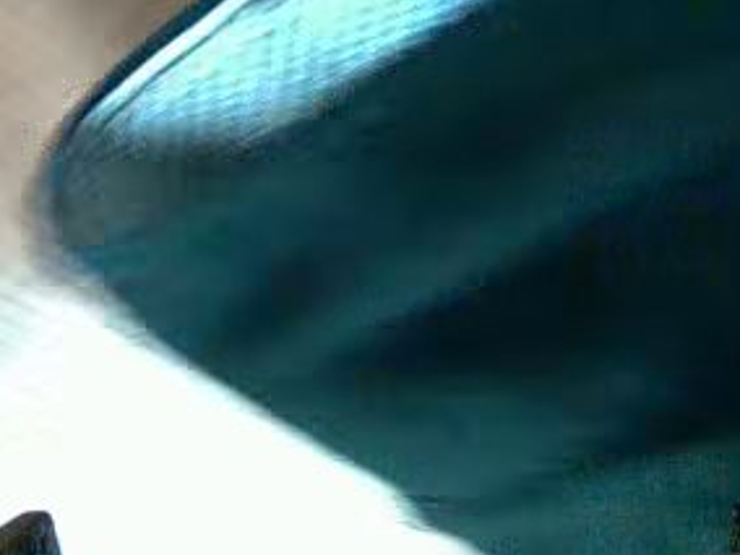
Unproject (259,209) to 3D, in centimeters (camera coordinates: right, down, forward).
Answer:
(-1.3, -0.8, 9.8)

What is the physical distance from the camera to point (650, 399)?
12.2 centimetres

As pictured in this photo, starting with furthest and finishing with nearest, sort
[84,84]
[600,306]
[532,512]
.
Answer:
[532,512], [600,306], [84,84]

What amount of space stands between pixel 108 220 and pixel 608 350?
67 millimetres

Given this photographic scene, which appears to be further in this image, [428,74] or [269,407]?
[269,407]

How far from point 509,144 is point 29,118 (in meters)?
0.051

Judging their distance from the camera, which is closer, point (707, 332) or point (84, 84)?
point (84, 84)

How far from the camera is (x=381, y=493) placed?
0.137 meters

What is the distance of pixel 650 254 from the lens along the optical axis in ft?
0.344

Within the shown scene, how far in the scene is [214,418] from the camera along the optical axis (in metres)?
0.121

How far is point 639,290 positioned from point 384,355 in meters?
0.035

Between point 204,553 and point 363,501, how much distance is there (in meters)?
0.029

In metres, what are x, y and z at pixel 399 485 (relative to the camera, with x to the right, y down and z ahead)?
(0.005, 0.033, 0.134)

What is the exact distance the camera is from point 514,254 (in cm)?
10.4

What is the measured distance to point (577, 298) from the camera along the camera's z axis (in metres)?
0.109

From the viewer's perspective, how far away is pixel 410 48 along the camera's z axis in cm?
8.5

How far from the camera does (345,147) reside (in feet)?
0.303

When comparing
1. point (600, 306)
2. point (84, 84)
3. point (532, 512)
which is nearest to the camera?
point (84, 84)

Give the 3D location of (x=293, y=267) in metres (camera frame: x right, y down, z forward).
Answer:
(-0.009, -0.001, 0.103)

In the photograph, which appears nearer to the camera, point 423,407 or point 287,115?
point 287,115

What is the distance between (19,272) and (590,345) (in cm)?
7.3

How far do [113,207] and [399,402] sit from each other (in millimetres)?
49

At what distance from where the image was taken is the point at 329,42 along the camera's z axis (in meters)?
0.085
